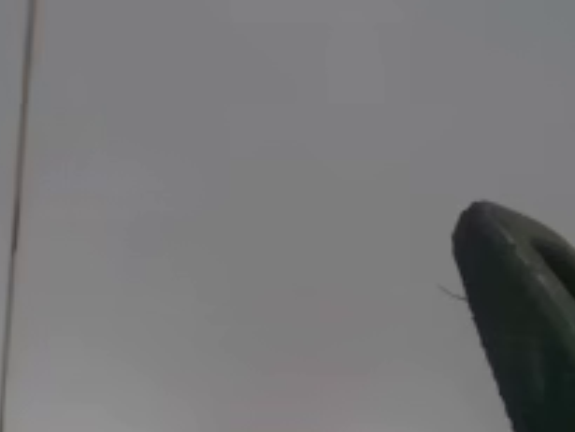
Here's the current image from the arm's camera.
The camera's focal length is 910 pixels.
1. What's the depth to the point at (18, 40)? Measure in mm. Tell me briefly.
The point at (18, 40) appears at a camera distance of 562 mm.
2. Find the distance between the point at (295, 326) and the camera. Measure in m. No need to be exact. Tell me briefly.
The point at (295, 326) has a depth from the camera of 0.66 m.
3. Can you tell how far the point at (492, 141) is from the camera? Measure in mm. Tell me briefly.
The point at (492, 141) is at a depth of 618 mm.
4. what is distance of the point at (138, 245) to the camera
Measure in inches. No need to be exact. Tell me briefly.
The depth of the point at (138, 245) is 25 in.
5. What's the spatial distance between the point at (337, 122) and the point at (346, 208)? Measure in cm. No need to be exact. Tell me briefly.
The point at (337, 122) and the point at (346, 208) sit about 6 cm from each other.
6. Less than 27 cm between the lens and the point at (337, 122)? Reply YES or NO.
NO.
